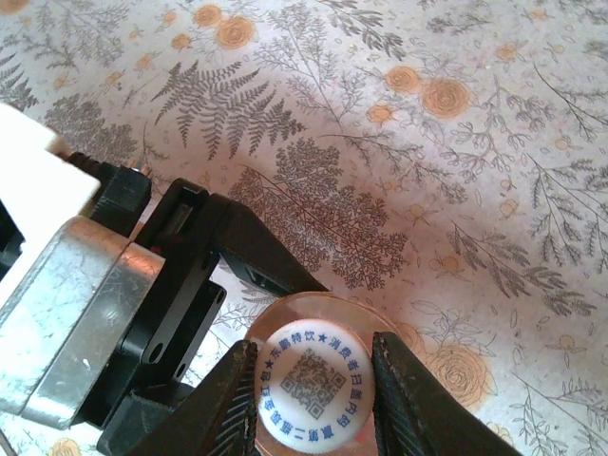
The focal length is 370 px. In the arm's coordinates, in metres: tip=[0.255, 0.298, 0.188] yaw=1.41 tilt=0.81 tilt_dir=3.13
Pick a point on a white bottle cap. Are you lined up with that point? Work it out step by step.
White bottle cap: at (315, 389)
Spot straight below the gripper: (313, 355)
Offset right in the image ≈ 0.001 m
Offset up in the image ≈ -0.007 m
Image right, in the arm's axes = (cos(yaw), sin(yaw)) = (cos(1.41), sin(1.41)) = (0.160, 0.987)
Image up, in the arm's axes = (-sin(yaw), cos(yaw)) = (-0.987, 0.160)
Move = offset right × image right + offset up × image up = 0.001 × (0.160, 0.987) + (-0.007) × (-0.987, 0.160) = (0.007, 0.000) m
New position = tip + move = (0.255, 0.298) + (0.007, 0.000) = (0.262, 0.298) m
Distance to move = √(0.007² + 0.000²) = 0.007 m
Lined up (within 0.02 m)? 0.007 < 0.02, so yes
